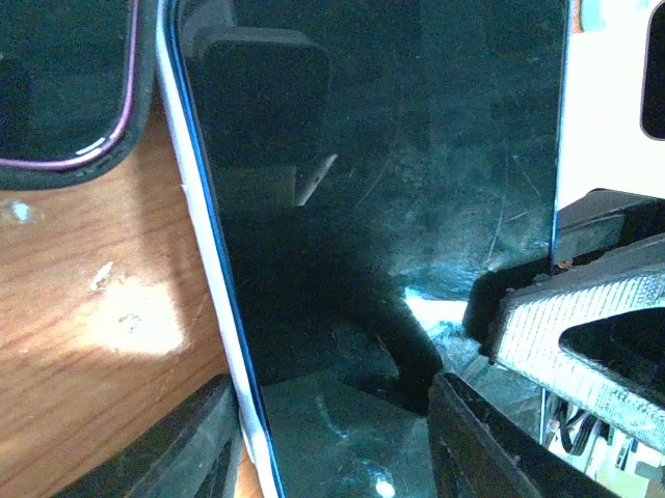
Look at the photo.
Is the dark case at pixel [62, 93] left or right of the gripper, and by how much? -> 4 cm left
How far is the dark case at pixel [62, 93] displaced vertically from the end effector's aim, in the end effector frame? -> 7 cm up
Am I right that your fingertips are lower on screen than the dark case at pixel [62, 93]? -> yes
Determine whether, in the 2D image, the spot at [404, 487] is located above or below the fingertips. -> below
